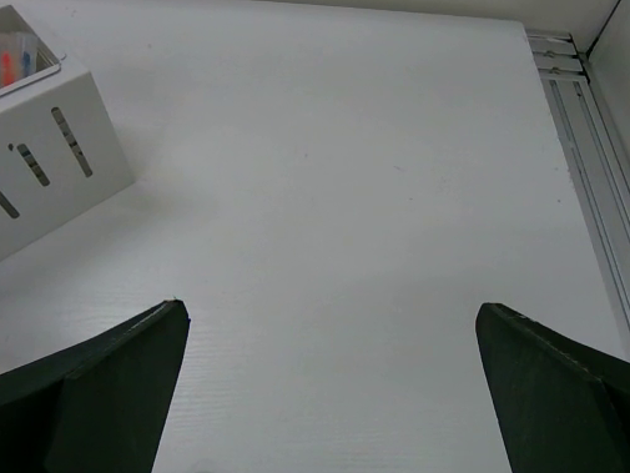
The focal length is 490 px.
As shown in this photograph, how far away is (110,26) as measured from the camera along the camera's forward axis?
1.781ft

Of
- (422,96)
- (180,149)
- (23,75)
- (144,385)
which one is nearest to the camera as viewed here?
(144,385)

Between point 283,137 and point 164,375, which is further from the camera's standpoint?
point 283,137

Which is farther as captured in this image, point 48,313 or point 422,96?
point 422,96

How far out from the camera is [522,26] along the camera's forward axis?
59.9cm

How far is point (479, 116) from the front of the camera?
516 mm

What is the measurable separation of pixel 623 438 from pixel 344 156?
0.418m

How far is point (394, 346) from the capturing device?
0.383 m

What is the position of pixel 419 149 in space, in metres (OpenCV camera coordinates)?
(0.104, -0.087, 0.487)

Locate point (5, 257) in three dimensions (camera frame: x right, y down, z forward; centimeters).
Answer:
(-24.8, 1.7, 39.8)

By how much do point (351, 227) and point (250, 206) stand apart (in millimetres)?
91

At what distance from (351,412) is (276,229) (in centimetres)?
16.5

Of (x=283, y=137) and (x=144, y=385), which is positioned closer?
(x=144, y=385)

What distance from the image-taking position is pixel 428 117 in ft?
1.671

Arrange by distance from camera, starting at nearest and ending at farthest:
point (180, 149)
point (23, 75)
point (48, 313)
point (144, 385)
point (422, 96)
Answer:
point (144, 385), point (23, 75), point (48, 313), point (180, 149), point (422, 96)

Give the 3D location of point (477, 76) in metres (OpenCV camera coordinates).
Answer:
(0.182, -0.179, 0.547)

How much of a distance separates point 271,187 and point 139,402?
0.346 m

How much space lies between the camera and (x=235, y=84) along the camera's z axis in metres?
0.513

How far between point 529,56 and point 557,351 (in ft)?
1.864

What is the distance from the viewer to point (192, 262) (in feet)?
1.337

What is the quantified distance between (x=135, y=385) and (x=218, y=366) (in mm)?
262

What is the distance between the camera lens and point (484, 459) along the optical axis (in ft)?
1.129

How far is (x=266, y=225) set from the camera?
1.413ft
